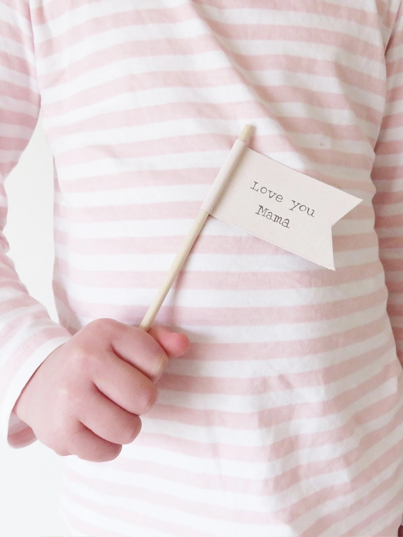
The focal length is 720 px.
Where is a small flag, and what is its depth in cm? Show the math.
Location: (266, 211)
Edge pixels: (147, 310), (359, 198)
Apparent span = √((359 − 147)² + (310 − 198)²) = 240 px
Physical span ≈ 11.7 cm
Distance = focal length × physical span / apparent span = 720 × 11.7 / 240 = 35.1 cm
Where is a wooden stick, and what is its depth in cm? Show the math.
Location: (185, 248)
Edge pixels: (143, 328), (250, 125)
Apparent span = √((250 − 143)² + (328 − 125)²) = 229 px
Physical span ≈ 10.9 cm
Distance = focal length × physical span / apparent span = 720 × 10.9 / 229 = 34.3 cm
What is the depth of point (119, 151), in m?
0.36
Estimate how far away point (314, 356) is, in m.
0.36
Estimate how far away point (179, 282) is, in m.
0.35
